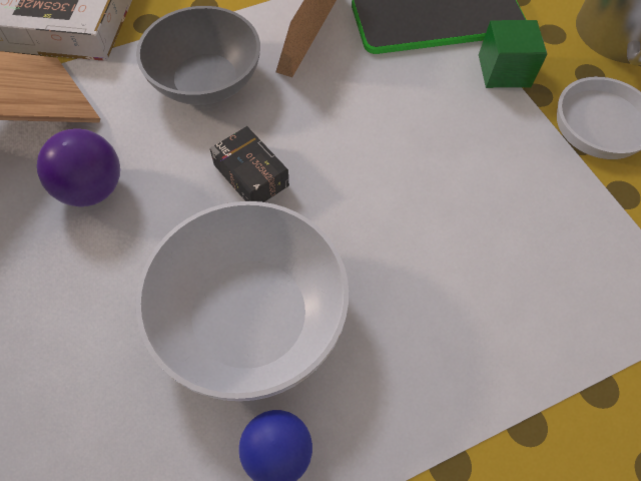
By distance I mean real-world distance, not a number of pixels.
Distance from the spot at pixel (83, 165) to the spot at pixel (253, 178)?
11.8 cm.
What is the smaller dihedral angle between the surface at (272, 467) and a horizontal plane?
36 deg.
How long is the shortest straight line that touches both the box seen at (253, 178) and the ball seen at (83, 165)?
6.7 cm.
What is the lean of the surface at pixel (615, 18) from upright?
0 deg.
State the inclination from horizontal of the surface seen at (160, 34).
70 deg.
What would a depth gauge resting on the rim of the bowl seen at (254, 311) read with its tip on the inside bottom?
3.7 cm.
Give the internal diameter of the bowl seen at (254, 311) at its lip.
12.5 cm.
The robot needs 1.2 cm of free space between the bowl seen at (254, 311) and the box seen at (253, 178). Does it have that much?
Yes.
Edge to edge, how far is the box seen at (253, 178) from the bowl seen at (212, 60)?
3.3 cm.
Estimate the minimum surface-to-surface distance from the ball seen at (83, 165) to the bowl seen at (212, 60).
6.0 cm.
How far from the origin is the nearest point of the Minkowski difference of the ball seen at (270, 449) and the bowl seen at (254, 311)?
0.8 cm.
